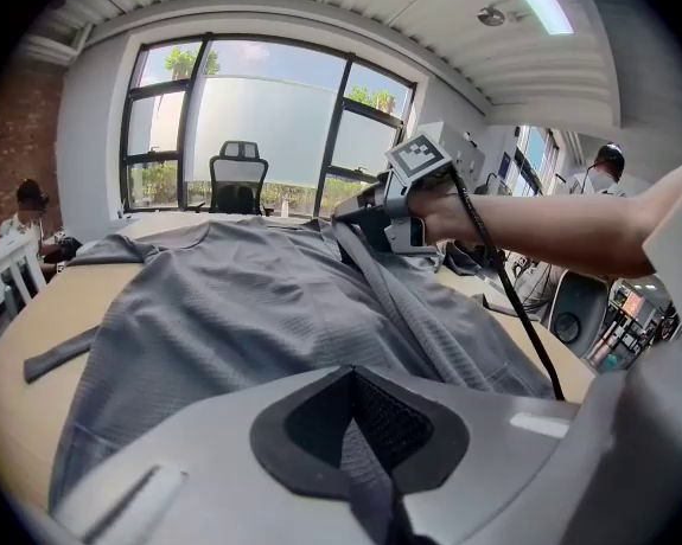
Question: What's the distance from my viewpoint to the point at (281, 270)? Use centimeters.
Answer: 26.0 centimeters

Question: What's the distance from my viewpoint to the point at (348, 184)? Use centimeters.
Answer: 222.9 centimeters

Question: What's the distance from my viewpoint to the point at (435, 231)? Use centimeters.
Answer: 20.8 centimeters

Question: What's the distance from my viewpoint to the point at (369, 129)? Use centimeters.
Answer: 190.8 centimeters

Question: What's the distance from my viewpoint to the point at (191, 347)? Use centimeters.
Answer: 11.6 centimeters

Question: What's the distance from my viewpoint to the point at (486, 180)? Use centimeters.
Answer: 215.8 centimeters

